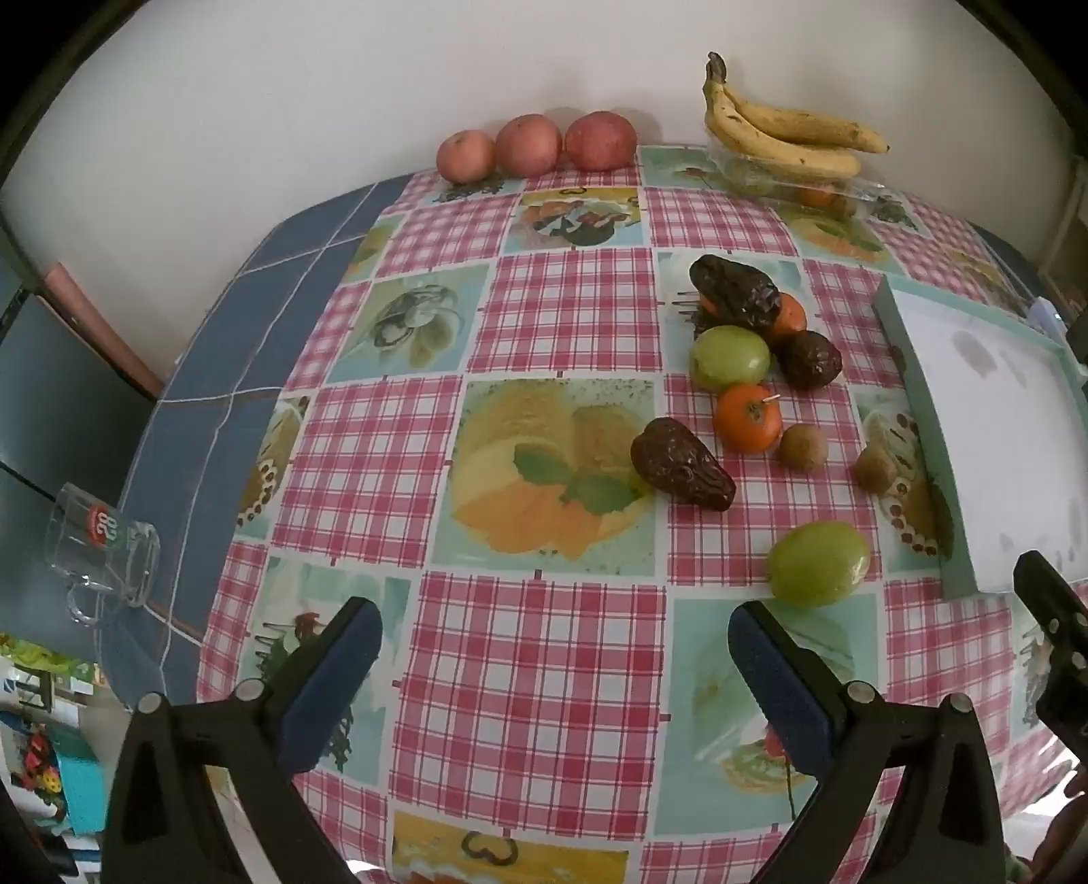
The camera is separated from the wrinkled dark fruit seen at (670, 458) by 18 centimetres.
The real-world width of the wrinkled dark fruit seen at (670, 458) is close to 3 centimetres.
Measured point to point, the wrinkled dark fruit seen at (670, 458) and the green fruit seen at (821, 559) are 8 centimetres apart.
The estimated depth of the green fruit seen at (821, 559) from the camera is 15 centimetres.
